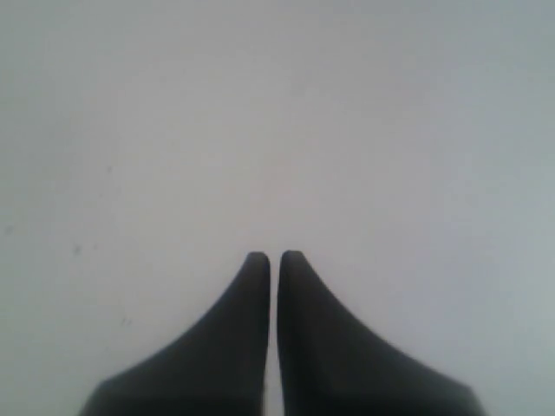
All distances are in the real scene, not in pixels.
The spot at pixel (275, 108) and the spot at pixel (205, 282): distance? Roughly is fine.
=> Approximately 12 centimetres
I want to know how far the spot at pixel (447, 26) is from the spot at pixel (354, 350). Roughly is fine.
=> Approximately 27 centimetres
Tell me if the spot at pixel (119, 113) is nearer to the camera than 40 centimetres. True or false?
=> True
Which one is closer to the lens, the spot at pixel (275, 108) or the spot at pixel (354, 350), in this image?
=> The spot at pixel (354, 350)
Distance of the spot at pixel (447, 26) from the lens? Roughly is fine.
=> Approximately 28 centimetres
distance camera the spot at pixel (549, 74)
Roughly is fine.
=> Approximately 28 centimetres
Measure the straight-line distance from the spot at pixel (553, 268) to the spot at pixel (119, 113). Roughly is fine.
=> Approximately 28 centimetres
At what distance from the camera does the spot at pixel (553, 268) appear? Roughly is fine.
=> Approximately 26 centimetres
